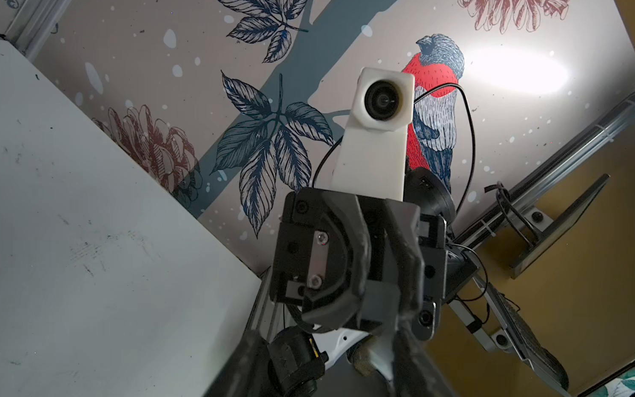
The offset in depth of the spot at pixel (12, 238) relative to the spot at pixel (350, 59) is -199 millimeters.
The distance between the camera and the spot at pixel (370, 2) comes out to 537 millimeters.
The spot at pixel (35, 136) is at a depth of 491 millimeters.
